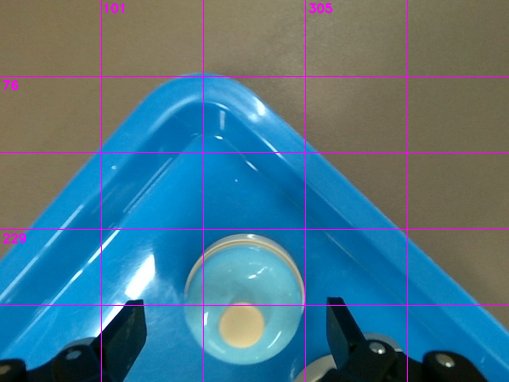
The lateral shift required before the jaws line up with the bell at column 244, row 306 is 5 mm to the right.
